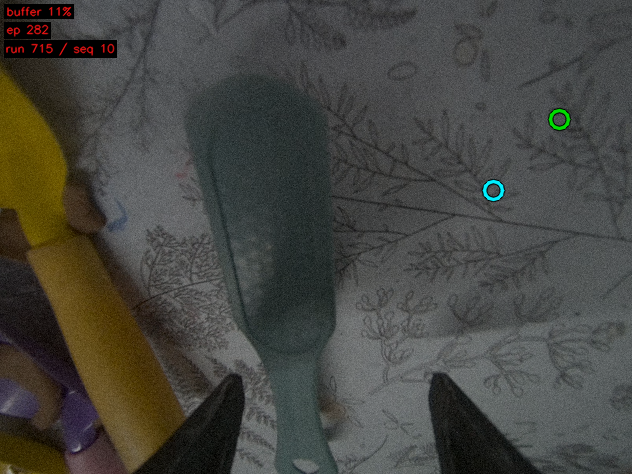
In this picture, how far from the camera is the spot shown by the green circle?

approximately 7.1 centimeters

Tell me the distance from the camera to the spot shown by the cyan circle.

approximately 8.2 centimeters

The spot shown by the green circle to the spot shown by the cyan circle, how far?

approximately 2.4 centimeters

